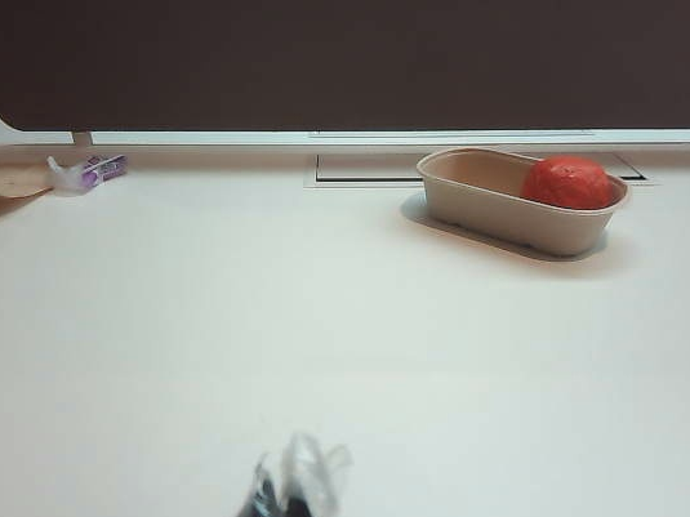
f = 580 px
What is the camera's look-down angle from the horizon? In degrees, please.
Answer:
28
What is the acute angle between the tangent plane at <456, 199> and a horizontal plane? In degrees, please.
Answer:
75
